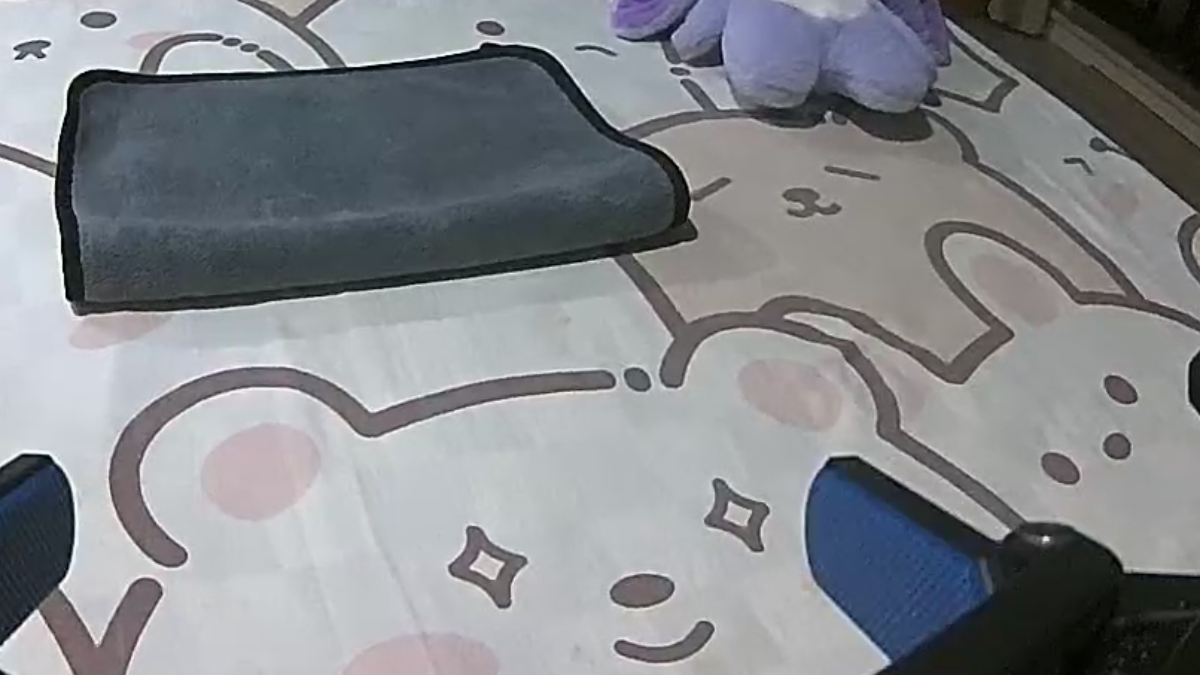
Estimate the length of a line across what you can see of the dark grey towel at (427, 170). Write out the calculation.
Real size ≈ 29.9 cm
Opposite edges: (58, 194), (664, 155)
Size in pixels = √((664 − 58)² + (194 − 155)²) = 607 px
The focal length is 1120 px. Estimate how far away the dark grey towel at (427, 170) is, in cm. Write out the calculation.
Distance from the camera = focal length × real size ÷ size in pixels = 1120 × 29.9 ÷ 607 = 55.2 cm
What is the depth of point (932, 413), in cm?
45.8
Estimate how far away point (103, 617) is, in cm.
34.0
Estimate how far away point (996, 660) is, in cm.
7.3
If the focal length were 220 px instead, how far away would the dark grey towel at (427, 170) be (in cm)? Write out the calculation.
Distance from the camera = focal length × real size ÷ size in pixels = 220 × 29.9 ÷ 607 = 10.8 cm
